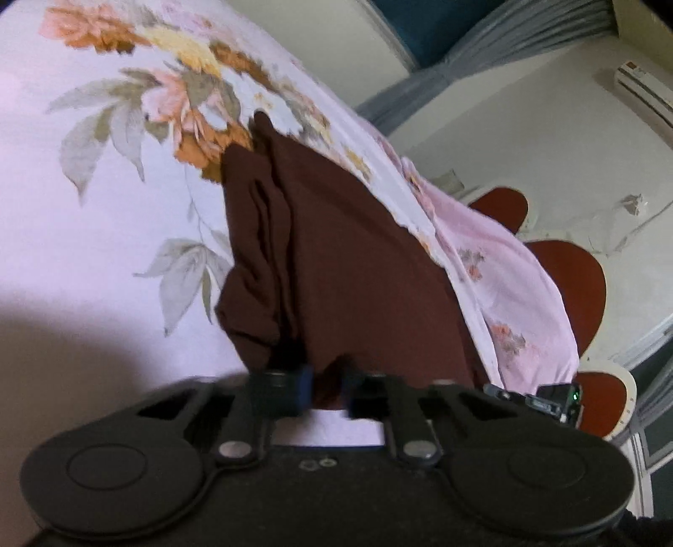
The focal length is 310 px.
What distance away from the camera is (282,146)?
232 mm

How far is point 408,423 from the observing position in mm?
68

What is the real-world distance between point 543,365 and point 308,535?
0.889 m

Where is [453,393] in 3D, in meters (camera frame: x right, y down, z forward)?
(0.037, 0.032, 0.085)

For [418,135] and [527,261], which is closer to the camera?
[527,261]

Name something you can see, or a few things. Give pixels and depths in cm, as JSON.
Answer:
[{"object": "maroon garment", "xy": [345, 261], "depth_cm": 20.2}, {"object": "red-brown headboard", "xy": [576, 277], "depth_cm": 106.1}, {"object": "floral bedsheet", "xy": [105, 201], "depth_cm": 10.7}, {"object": "crumpled pink blanket", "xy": [505, 269], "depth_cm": 82.7}]

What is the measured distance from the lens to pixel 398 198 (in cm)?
65.2

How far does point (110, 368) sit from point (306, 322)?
89mm

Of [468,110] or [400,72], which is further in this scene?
[468,110]

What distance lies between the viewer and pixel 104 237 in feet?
0.330

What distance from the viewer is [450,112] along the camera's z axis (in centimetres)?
179.4

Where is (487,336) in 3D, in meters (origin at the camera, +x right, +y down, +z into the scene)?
(0.411, 0.134, 0.736)

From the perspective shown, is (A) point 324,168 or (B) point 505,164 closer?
(A) point 324,168

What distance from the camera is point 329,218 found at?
0.723ft

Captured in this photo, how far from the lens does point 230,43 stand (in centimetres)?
35.0

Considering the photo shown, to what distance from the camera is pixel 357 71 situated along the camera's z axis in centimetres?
148.7

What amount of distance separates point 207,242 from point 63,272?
80mm

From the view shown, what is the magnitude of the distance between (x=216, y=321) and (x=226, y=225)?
62 mm
